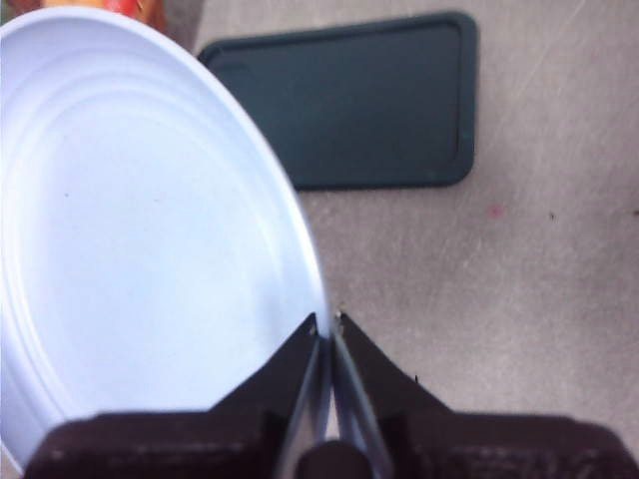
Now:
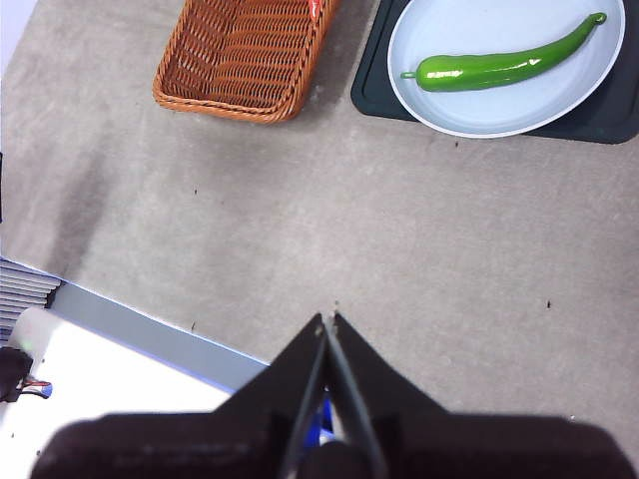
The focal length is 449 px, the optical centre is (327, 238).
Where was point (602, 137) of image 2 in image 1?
[433, 181]
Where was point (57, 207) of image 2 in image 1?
out of view
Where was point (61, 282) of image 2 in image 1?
out of view
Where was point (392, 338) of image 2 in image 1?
hidden
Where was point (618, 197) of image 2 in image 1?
[463, 242]
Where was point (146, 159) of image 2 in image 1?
out of view
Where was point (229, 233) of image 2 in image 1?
hidden
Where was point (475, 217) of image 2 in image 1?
hidden
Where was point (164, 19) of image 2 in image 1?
out of view
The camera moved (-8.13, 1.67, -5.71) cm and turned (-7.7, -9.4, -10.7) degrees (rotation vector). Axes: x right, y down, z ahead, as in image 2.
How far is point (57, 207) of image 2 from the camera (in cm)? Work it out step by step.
Same point in image 1: out of view, so can't triangulate
Depth ~ 61.1 cm
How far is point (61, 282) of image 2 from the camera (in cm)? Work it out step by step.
Same point in image 1: out of view, so can't triangulate
Depth ~ 57.4 cm
